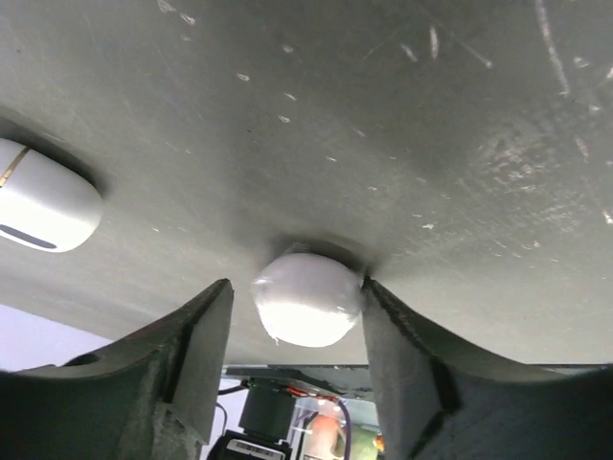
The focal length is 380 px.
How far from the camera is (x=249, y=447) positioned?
426 millimetres

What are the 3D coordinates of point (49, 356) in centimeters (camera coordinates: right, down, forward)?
(-41.0, 19.7, 59.2)

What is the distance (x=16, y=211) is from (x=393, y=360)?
0.12 m

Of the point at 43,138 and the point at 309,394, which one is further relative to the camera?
the point at 309,394

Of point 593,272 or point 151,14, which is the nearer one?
point 151,14

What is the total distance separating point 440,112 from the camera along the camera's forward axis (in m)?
0.07

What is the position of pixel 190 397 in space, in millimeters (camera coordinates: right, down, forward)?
(-29, 40, 92)

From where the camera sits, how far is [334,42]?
2.57 inches

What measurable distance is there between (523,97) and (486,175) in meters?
0.02

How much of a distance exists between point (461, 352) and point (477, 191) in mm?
38

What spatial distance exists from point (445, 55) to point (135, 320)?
397mm

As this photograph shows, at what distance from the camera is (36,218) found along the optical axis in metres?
0.12

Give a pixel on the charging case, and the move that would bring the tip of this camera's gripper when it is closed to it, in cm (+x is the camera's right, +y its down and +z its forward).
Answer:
[308,302], offset (0.5, 0.4, -1.9)

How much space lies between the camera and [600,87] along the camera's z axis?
2.40 inches

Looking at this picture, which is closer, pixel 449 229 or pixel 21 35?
pixel 21 35

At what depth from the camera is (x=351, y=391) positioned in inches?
15.82

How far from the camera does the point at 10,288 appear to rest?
15.83 inches

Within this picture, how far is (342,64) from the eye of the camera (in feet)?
0.23
